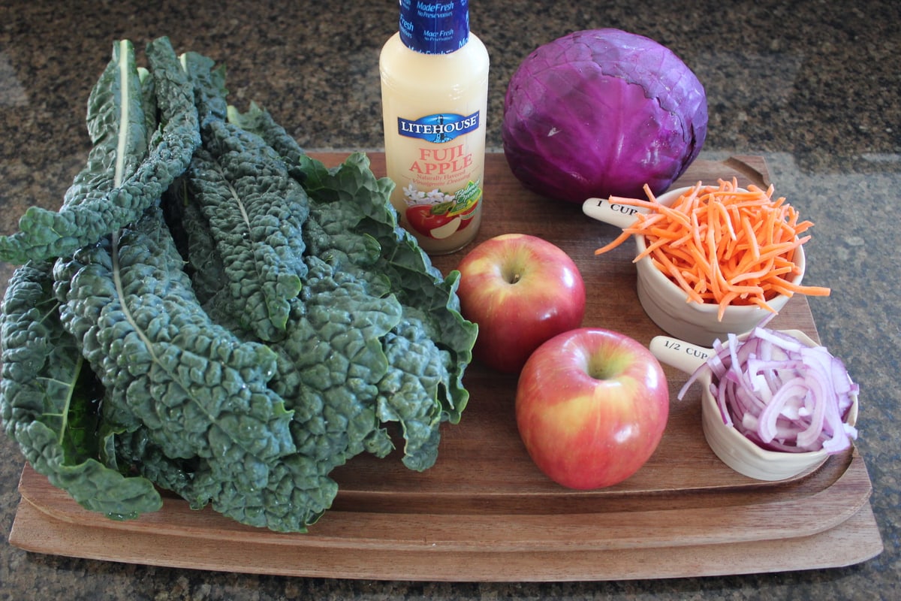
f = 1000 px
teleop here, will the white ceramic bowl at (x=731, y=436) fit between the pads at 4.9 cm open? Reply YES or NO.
NO.

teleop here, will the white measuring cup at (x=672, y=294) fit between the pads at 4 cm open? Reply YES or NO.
NO.

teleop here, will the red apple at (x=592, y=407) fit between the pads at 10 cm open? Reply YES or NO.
YES.

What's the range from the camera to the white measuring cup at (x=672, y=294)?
Around 56.5 cm.

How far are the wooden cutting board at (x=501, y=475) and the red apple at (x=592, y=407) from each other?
Around 7.2 cm.

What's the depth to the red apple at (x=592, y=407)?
Roughly 48.6 cm from the viewpoint.

